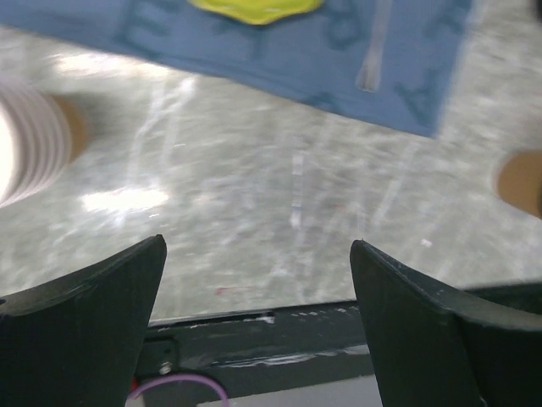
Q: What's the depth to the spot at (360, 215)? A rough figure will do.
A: 40 centimetres.
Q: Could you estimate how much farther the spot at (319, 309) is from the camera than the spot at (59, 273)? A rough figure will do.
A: 7 centimetres.
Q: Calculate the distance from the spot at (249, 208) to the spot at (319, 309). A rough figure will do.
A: 17 centimetres.
